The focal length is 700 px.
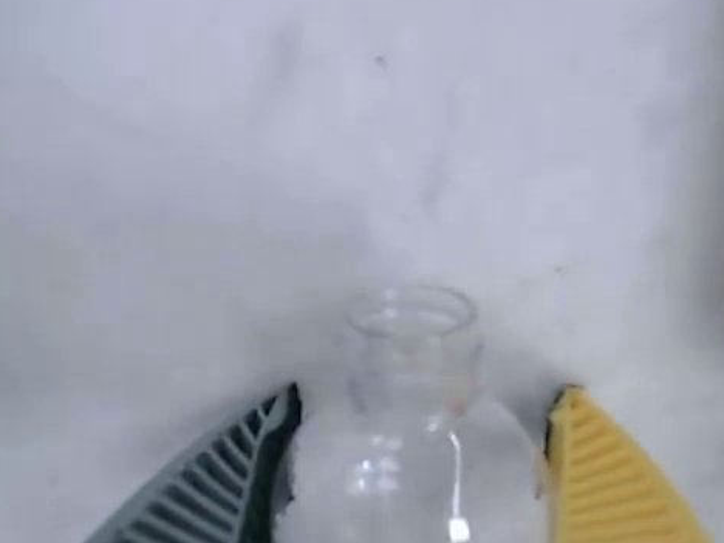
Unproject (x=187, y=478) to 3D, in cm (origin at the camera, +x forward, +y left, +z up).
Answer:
(11.9, 3.0, -3.5)

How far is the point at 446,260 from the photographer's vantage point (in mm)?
111

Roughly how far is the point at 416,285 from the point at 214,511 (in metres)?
0.050

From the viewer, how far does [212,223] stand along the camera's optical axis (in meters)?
0.110

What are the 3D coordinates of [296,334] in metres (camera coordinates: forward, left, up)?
(0.116, 0.011, -0.011)

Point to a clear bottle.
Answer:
(406,486)

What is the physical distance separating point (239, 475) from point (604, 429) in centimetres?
6.6

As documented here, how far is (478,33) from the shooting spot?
101 mm

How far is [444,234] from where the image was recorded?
0.360 ft

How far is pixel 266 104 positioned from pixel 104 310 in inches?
1.70

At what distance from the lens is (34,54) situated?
10.4 cm

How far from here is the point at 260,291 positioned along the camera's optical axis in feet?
0.372

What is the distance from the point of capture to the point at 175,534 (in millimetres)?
110

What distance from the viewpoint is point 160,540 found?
0.109 m

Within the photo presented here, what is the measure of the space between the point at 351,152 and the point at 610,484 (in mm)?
70
